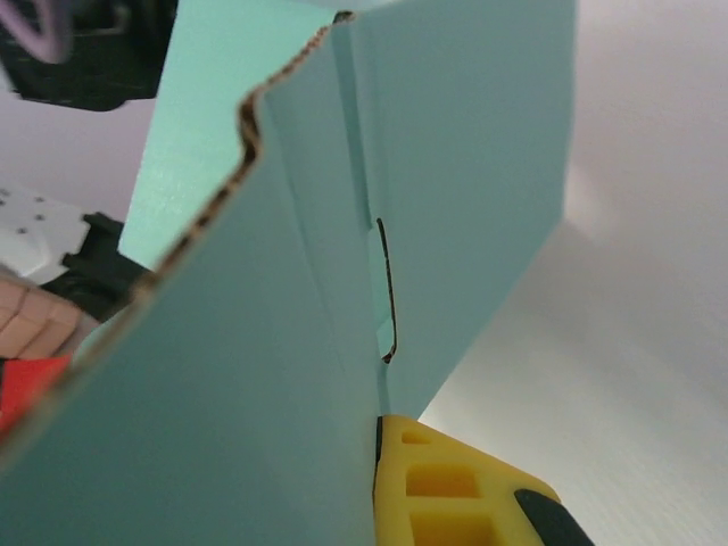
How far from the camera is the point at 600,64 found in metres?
0.310

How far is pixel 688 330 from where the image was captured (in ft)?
0.666

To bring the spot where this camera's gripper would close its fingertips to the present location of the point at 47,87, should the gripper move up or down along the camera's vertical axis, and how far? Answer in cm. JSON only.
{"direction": "up", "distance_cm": 12.8}

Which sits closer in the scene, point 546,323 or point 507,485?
point 507,485

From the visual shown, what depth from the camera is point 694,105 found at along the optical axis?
25.1 cm

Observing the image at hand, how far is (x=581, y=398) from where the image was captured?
0.218 m

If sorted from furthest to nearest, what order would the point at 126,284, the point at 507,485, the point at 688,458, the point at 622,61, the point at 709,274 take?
the point at 126,284
the point at 622,61
the point at 709,274
the point at 688,458
the point at 507,485

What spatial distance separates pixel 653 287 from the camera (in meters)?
0.221

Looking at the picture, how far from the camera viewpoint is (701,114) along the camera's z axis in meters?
0.246

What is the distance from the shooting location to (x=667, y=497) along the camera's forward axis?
181 millimetres

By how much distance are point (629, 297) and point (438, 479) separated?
0.652ft

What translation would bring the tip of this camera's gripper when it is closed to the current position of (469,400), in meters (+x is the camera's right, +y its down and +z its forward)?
(0.058, 0.039, 0.163)

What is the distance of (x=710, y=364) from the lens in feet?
0.630

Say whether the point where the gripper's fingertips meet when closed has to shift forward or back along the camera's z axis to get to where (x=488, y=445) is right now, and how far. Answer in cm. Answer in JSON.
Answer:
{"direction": "forward", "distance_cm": 14.4}

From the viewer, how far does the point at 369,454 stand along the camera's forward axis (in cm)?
7.5

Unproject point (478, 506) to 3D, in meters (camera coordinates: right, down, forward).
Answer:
(0.015, 0.031, 0.059)

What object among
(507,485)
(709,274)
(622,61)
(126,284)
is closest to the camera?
(507,485)

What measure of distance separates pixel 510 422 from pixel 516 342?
4.5cm

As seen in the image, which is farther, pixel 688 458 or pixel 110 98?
pixel 110 98

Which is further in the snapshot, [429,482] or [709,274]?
[709,274]

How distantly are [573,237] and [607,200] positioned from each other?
2.8 cm

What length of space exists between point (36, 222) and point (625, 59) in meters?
0.477

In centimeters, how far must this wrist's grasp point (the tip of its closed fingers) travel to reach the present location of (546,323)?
18.4

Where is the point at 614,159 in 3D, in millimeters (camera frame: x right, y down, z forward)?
(151, -68, 267)

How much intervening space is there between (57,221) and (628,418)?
45.1 centimetres

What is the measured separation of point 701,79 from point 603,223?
4.06 inches

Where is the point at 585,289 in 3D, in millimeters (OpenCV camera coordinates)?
(120, 9, 242)
